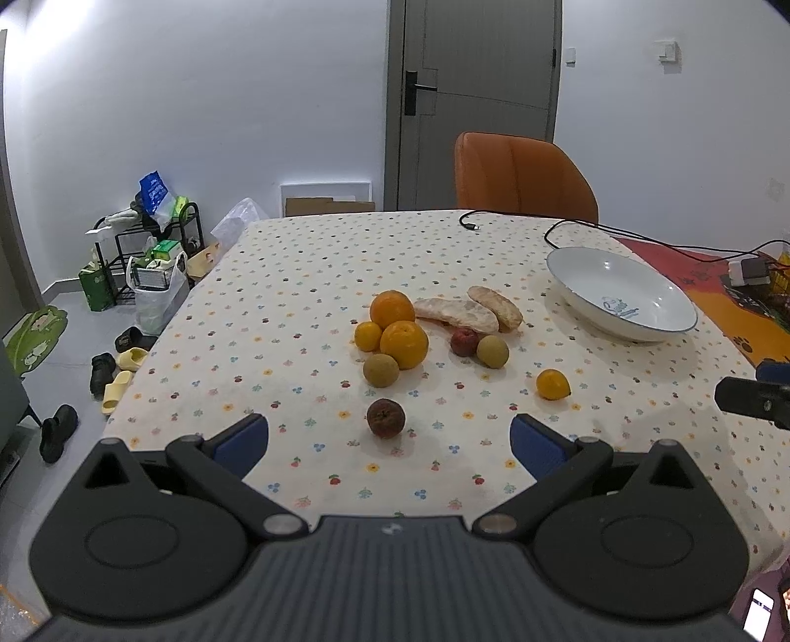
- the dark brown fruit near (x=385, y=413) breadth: 3 cm.
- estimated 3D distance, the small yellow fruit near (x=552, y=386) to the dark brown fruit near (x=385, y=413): 14 cm.
